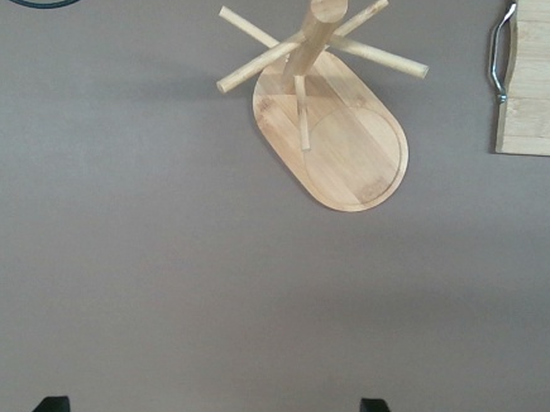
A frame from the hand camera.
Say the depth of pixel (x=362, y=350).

643 millimeters

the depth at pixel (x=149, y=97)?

606 millimeters

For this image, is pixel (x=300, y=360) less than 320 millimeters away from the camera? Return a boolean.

false

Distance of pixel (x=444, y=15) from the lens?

625 millimeters

